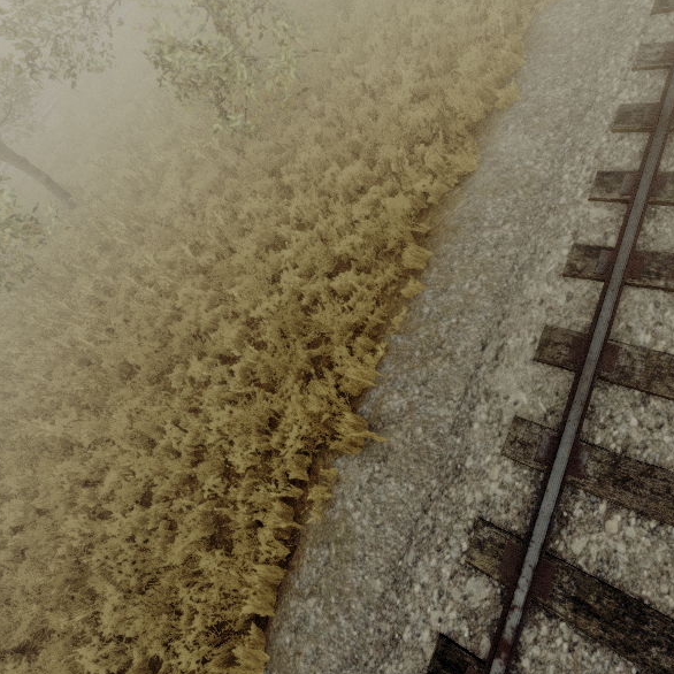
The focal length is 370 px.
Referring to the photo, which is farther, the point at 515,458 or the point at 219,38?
the point at 219,38

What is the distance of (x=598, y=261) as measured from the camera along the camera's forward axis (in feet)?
12.6

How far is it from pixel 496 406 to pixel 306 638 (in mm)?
3127

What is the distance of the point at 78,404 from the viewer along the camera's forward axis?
7.85 meters

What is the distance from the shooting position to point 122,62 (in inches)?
569

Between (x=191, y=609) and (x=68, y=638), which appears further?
(x=68, y=638)

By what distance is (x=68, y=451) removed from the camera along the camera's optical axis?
24.4ft

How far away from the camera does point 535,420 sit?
359 centimetres

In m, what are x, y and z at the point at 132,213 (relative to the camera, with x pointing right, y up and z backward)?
(-4.79, 2.91, -8.80)

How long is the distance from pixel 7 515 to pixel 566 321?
905 centimetres

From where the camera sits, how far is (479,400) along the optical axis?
3.94m

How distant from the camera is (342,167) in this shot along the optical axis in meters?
7.23

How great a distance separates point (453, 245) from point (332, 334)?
216cm

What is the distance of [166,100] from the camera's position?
1081 centimetres

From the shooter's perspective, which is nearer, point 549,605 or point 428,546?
point 549,605

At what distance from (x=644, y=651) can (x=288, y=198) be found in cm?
799

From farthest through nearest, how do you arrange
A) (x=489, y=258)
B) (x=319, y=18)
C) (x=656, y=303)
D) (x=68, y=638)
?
1. (x=319, y=18)
2. (x=68, y=638)
3. (x=489, y=258)
4. (x=656, y=303)

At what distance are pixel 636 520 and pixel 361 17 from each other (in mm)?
10064

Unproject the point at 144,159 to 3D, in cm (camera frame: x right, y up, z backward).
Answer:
(-583, 540, -1135)

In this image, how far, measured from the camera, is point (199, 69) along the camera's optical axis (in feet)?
24.3

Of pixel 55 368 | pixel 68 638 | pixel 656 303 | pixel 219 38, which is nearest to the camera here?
pixel 656 303

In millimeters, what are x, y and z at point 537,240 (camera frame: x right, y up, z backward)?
(2421, 1155, -4362)

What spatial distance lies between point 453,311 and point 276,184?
5166 mm
